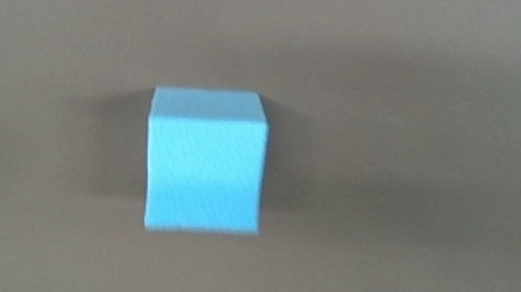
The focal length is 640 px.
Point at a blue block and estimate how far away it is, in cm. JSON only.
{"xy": [208, 158], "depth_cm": 32.3}
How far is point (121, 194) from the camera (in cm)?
39.4
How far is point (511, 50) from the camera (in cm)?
38.6
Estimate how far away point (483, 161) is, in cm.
40.2
